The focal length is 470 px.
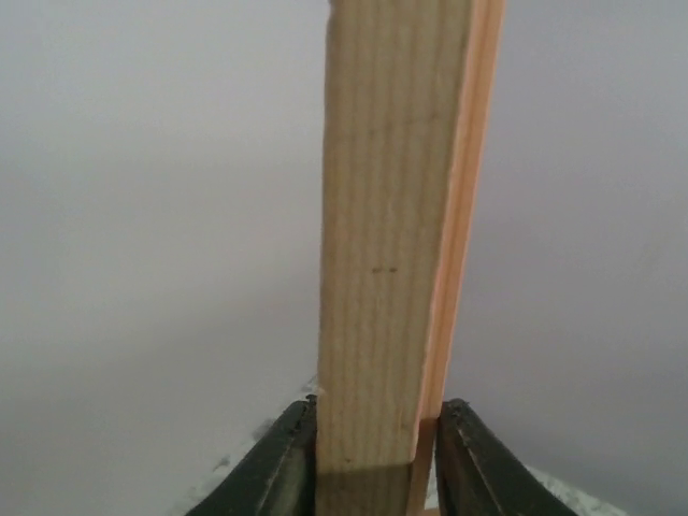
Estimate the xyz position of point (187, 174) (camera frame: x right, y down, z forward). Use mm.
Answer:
(-127, -68, 385)

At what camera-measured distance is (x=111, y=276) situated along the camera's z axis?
1.142 ft

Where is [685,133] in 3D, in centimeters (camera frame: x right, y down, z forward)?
(46.6, -17.0, 60.3)

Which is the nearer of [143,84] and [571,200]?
[143,84]

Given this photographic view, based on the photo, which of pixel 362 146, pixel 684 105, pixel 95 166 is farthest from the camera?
pixel 684 105

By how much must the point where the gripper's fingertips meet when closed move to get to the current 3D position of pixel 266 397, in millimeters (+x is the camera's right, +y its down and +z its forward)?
(-120, 168, 589)

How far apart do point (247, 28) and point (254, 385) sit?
0.436 meters

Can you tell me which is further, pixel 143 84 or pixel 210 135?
pixel 210 135

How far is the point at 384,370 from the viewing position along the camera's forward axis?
67 mm

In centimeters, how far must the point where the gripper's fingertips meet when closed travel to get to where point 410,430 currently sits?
2.6

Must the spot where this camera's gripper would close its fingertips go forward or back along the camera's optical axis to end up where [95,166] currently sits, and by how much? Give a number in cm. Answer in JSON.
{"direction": "forward", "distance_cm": 21.3}

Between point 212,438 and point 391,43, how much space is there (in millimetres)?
604

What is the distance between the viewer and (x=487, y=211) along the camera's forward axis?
736 mm

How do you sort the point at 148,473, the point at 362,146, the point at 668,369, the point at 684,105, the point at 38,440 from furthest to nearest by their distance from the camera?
the point at 668,369 > the point at 684,105 > the point at 148,473 > the point at 38,440 > the point at 362,146

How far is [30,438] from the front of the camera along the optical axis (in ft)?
1.093

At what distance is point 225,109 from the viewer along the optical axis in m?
0.399

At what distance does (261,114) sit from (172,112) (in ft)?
0.366

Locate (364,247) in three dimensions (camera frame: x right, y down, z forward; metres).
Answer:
(0.003, -0.001, 0.061)

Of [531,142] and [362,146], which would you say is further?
[531,142]

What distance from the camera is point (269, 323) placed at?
23.96 inches

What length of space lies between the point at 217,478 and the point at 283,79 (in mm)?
483

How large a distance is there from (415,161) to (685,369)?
808 millimetres

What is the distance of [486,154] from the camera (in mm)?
718

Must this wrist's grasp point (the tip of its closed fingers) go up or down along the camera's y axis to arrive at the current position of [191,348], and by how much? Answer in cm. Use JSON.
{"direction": "down", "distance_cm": 5.6}

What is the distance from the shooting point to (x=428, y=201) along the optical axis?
57 millimetres

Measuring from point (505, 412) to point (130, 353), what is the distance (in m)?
0.637

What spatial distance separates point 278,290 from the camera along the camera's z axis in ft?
1.972
